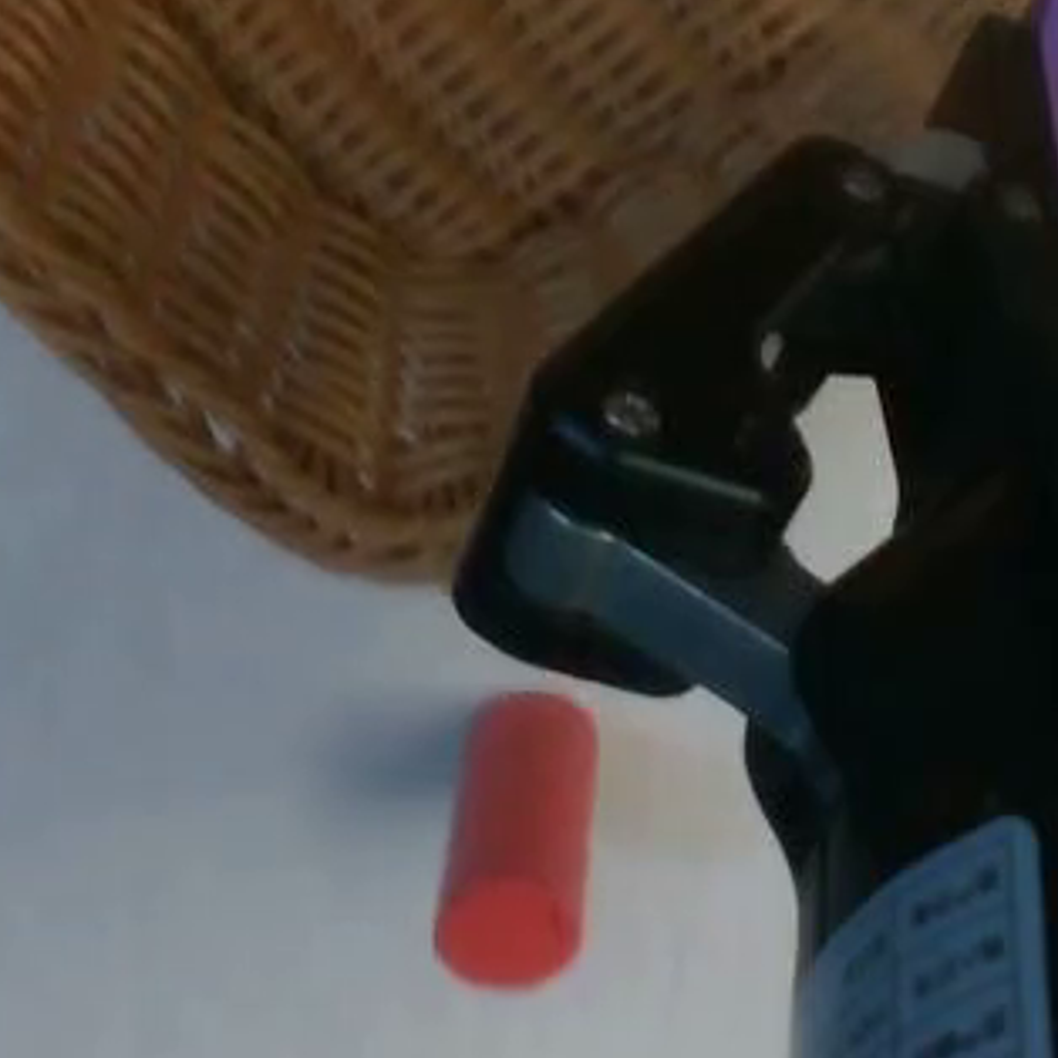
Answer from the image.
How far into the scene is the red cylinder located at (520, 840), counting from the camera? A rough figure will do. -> Its depth is about 16 in.
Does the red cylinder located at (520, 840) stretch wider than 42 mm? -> no
